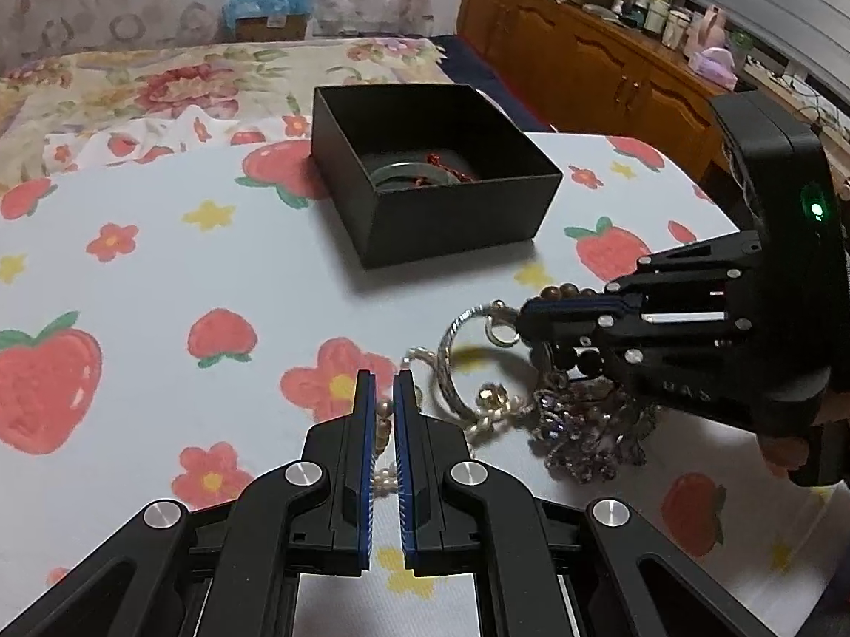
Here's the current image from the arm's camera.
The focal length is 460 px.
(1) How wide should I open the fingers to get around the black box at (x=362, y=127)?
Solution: The breadth of the black box at (x=362, y=127) is about 14.4 centimetres.
